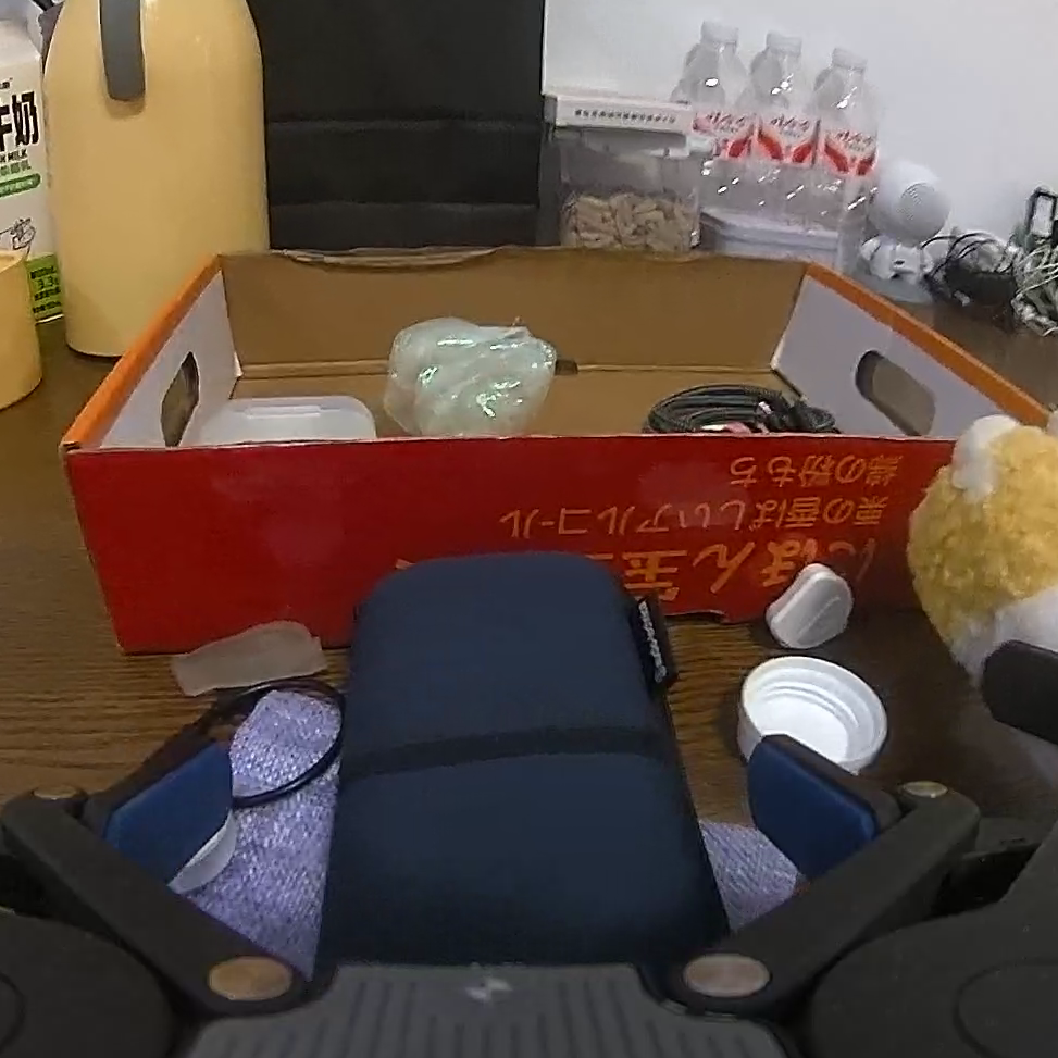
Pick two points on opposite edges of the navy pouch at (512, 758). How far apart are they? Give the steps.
True size ≈ 6.8 cm
Opposite edges: (340, 758), (679, 758)
Size in pixels = 679 − 340 = 339 px
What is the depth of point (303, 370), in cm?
41.3
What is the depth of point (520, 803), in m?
0.14
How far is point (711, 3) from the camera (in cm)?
57.3
